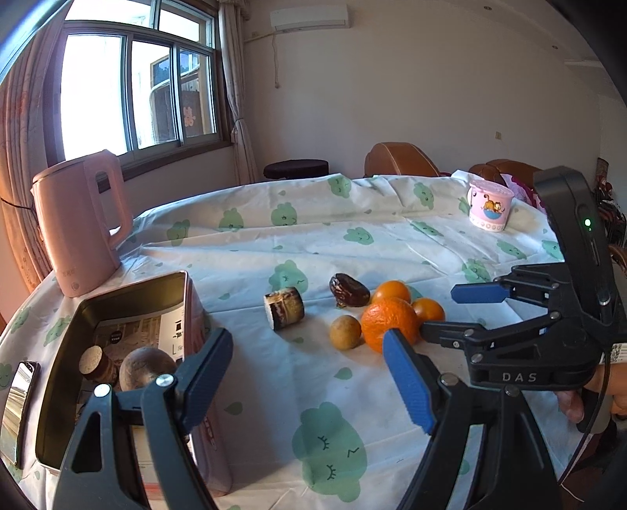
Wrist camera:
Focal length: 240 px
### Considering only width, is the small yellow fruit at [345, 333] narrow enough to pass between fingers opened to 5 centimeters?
yes

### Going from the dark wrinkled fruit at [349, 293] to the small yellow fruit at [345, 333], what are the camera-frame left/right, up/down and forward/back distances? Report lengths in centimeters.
left 0.9, down 2.8 and back 3.5

